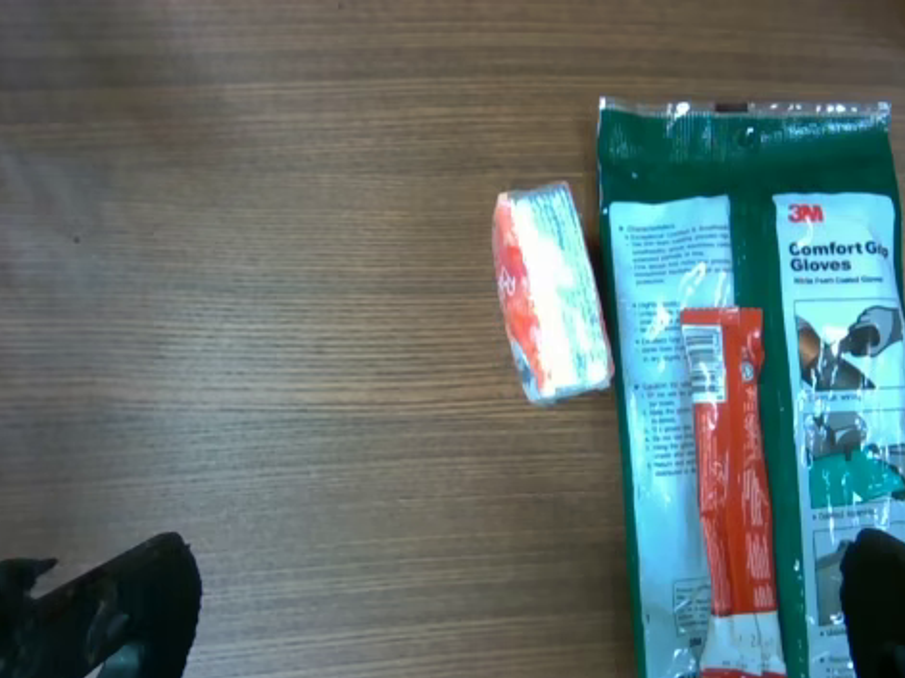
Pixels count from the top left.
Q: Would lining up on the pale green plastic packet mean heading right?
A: yes
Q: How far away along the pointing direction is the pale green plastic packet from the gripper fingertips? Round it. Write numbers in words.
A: nineteen centimetres
